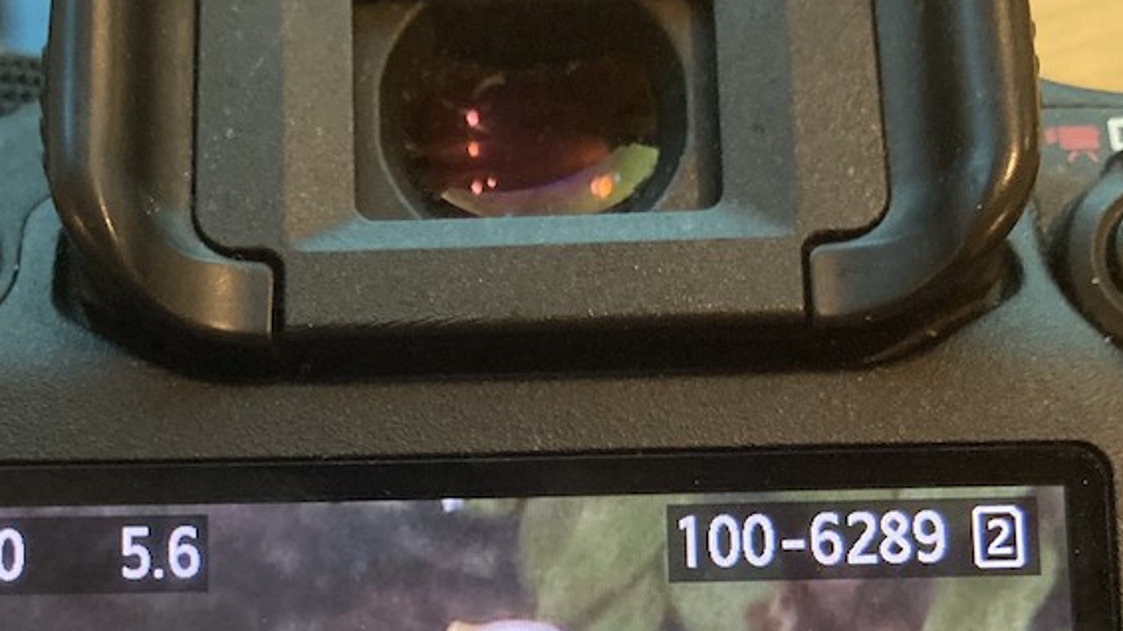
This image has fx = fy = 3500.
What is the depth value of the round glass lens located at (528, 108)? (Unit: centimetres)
Seen from the camera, the round glass lens located at (528, 108) lies at a depth of 19.8 centimetres.
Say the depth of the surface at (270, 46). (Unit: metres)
Looking through the camera, the surface at (270, 46) is about 0.191 metres away.
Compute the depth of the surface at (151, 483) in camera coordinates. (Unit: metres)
Measured from the camera, the surface at (151, 483) is 0.191 metres away.
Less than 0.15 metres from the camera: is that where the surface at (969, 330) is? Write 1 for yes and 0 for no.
0
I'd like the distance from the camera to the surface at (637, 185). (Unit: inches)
The depth of the surface at (637, 185) is 7.6 inches.
